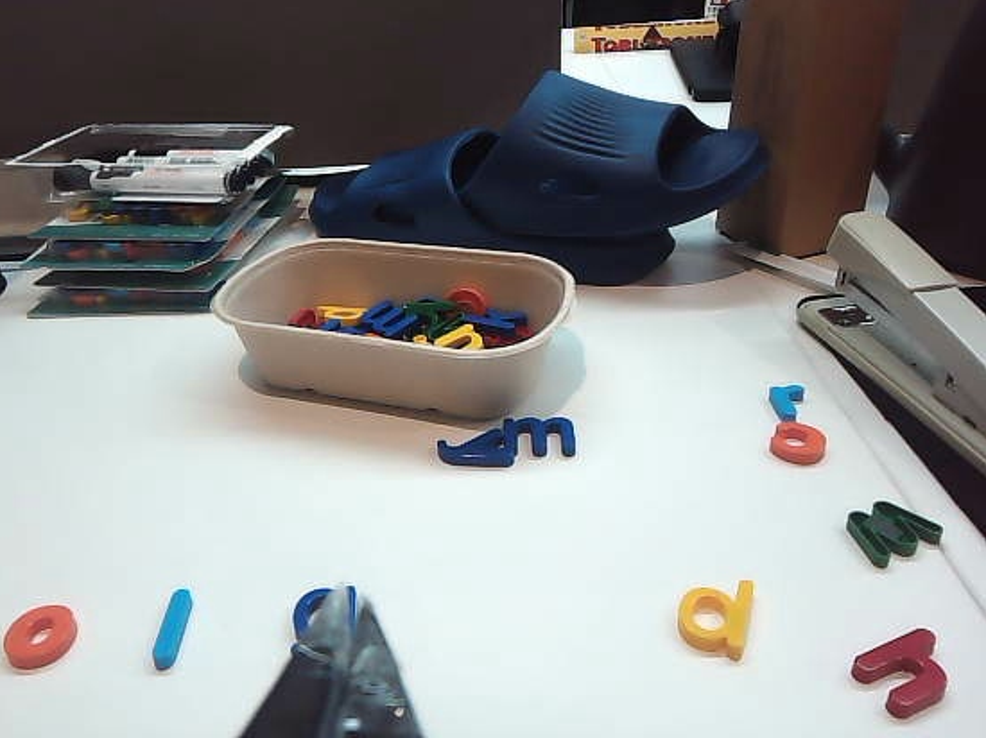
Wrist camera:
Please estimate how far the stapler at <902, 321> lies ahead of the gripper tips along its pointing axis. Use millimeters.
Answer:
272
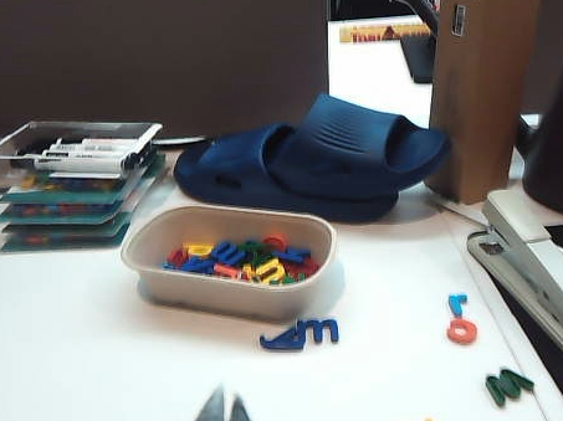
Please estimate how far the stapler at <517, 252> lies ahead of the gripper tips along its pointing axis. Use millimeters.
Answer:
327
